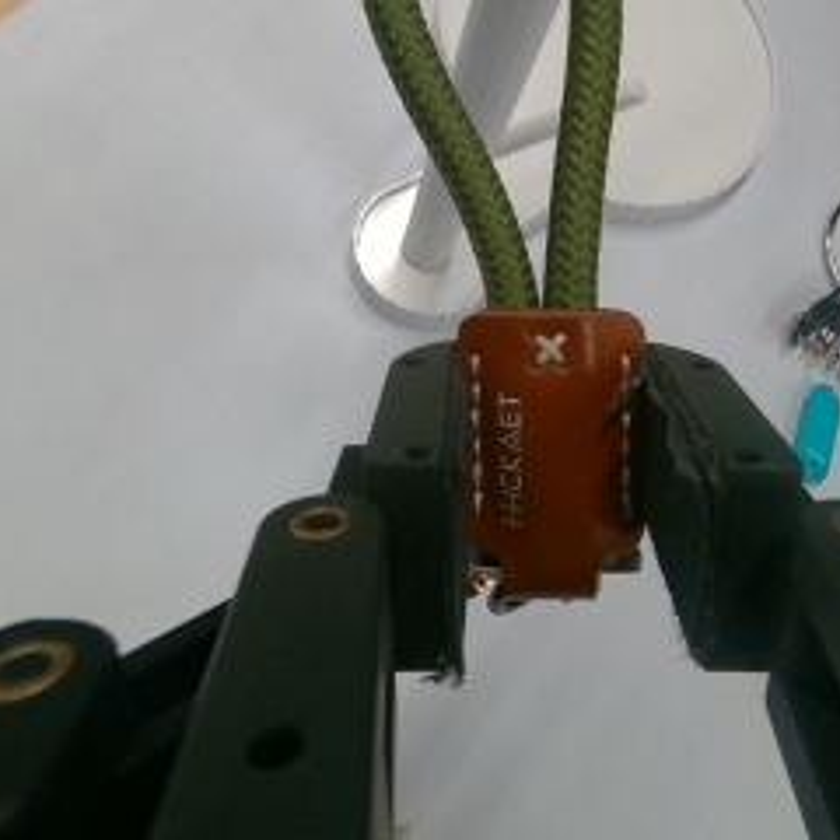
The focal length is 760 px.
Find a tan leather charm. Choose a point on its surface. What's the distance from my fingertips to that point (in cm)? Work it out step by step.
Where the fingertips would meet: at (537, 387), depth ~ 10.8 cm
Tan leather charm: at (547, 358), depth ~ 9.9 cm
Ahead = object depth - fingertip depth = 9.9 - 10.8 = -0.9 cm
Right of the fingertips ~ 0.1 cm
Down from the fingertips ~ -0.3 cm
Total distance = sqrt(ahead**2 + right**2 + down**2) = sqrt((-0.9)**2 + 0.1**2 + (-0.3)**2) = 1.0 cm
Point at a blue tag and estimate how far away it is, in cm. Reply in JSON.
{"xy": [820, 404], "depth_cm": 34.0}
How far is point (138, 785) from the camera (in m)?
0.06
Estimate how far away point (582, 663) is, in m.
0.29
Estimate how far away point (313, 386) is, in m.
0.29
